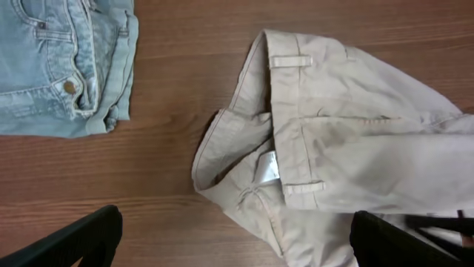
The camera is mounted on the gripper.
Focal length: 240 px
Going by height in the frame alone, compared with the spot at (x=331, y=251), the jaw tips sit higher.
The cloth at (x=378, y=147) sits 11 in from the gripper's fingertips.
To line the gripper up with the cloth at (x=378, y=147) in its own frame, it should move 7 in to the right and 3 in down.
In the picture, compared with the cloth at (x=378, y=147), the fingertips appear lower.
